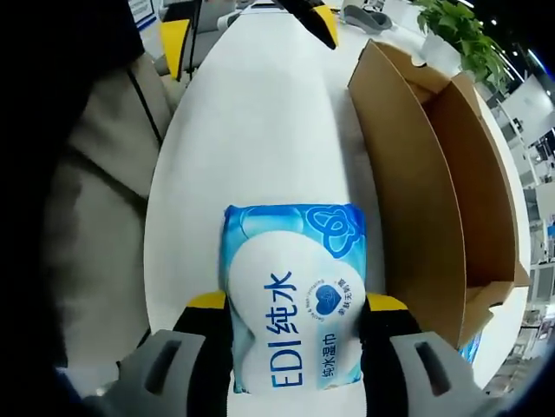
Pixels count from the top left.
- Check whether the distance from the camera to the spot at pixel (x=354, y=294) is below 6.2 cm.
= No.
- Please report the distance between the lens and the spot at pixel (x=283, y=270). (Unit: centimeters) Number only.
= 8.6
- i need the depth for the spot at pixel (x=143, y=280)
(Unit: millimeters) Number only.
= 129
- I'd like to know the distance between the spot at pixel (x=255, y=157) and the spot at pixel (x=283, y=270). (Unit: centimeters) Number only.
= 11.7
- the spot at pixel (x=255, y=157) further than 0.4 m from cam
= No.
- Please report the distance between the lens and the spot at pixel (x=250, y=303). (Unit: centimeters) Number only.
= 8.1
